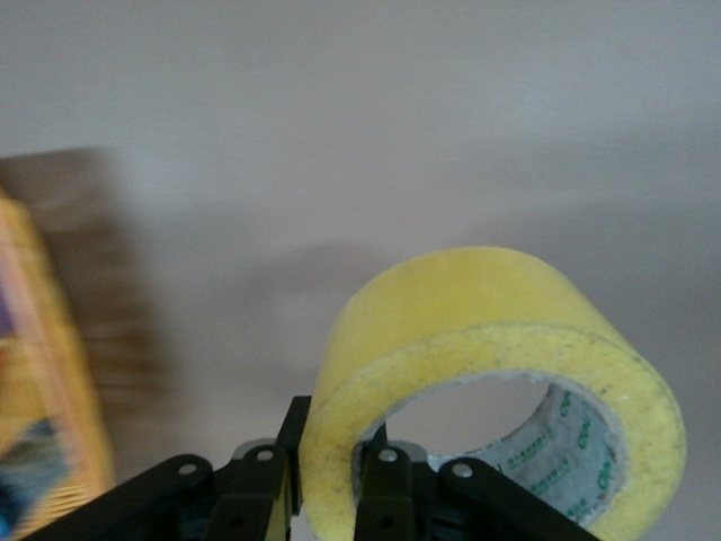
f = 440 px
**Question:** Estimate how far from the lens the point at x=385, y=136 is.
**Answer:** About 28 cm

**Question:** Need depth of the point at x=444, y=318 from the camera.
**Answer:** About 11 cm

**Question:** depth from camera for the point at x=106, y=445
**Answer:** About 34 cm

**Question:** how far between the point at x=444, y=318 and the point at x=321, y=168
**Answer:** About 20 cm

**Question:** If I'm looking through this camera, how far away is the point at x=63, y=187?
**Answer:** About 29 cm

**Question:** How much distance separates the camera from the point at x=321, y=168?
**Answer:** About 29 cm

**Question:** What's the camera's distance to the point at x=52, y=487?
**Answer:** About 29 cm

**Question:** In this picture, how far from the camera is the point at x=18, y=342?
**Answer:** About 28 cm

